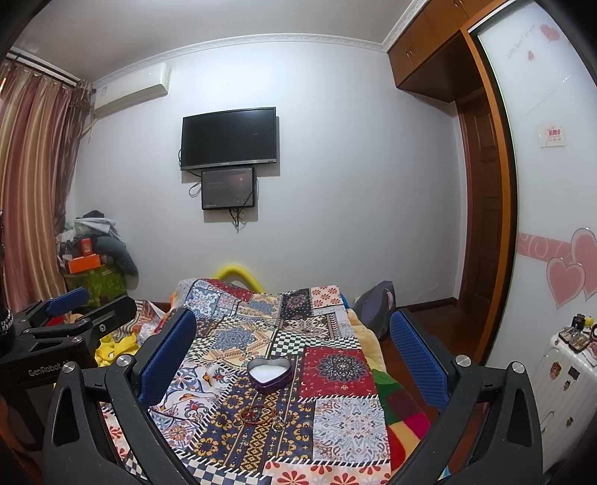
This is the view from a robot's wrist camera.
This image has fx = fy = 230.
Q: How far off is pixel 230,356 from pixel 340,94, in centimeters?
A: around 192.1 cm
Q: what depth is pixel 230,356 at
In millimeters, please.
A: around 531 mm
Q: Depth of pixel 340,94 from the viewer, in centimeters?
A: around 155.6 cm
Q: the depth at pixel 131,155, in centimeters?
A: around 153.7 cm
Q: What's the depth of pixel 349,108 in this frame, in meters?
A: around 1.579 m
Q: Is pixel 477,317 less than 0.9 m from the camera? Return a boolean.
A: false
